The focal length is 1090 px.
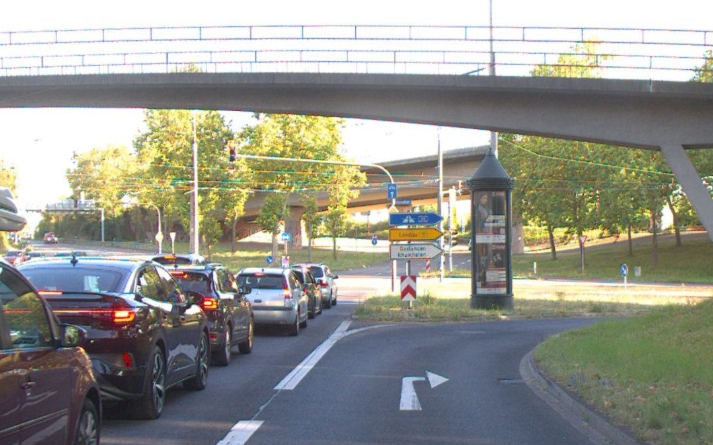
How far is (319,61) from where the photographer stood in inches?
1161

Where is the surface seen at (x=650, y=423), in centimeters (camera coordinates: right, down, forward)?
(249, 162, 900)

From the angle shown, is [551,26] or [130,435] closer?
[130,435]

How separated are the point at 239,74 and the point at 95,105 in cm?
620

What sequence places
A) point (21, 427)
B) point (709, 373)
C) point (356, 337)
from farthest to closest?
point (356, 337), point (709, 373), point (21, 427)

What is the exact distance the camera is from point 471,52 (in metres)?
32.1

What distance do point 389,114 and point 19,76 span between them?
35.8ft

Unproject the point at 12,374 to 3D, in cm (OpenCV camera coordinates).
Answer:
(-183, 78, 588)

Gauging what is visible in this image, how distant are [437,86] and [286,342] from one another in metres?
10.5

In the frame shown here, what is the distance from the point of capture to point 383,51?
33022mm

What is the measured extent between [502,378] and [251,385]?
357 cm

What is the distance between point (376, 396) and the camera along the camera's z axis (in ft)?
41.4

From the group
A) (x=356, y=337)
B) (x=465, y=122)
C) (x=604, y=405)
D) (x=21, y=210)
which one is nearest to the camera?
(x=21, y=210)

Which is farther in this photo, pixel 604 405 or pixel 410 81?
pixel 410 81

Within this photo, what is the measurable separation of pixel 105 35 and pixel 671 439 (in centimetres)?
2605

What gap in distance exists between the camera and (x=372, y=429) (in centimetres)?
983

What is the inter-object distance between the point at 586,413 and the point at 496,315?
2331 centimetres

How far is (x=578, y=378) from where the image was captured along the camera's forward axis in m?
12.3

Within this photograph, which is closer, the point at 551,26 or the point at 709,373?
the point at 709,373

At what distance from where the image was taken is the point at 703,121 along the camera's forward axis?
27.6 m

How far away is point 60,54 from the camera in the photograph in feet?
119

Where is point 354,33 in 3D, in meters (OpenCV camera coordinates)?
(-0.05, -4.79, 29.21)

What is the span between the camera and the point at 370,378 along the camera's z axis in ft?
48.4
